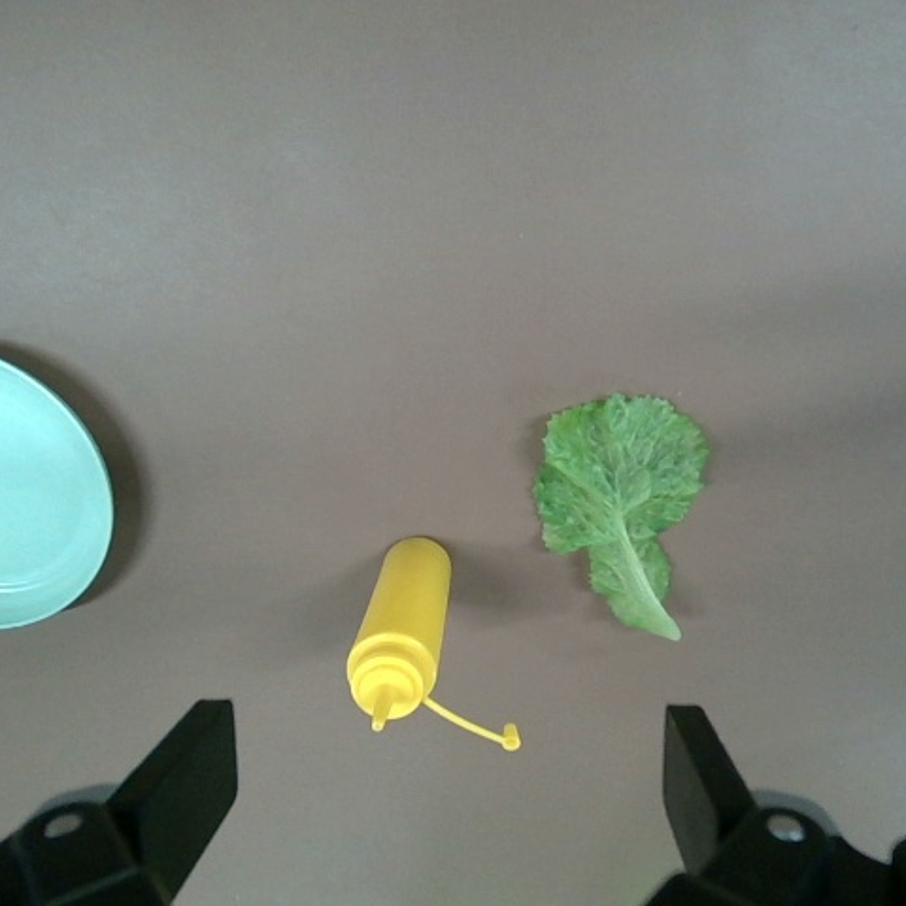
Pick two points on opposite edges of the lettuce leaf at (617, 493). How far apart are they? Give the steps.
Real size: about 13.6 cm
Endpoints: (602, 596), (632, 400)
Size in pixels = sqrt((632 - 602)^2 + (596 - 400)^2) = 198 px
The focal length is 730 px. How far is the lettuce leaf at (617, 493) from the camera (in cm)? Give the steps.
Depth = focal length * real size / size in pixels = 730 * 13.6 / 198 = 50.1 cm
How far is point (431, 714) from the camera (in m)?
0.554
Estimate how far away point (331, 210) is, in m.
0.444
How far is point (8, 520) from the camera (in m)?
0.494
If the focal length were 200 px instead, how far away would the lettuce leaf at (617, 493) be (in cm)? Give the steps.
Depth = focal length * real size / size in pixels = 200 * 13.6 / 198 = 13.7 cm
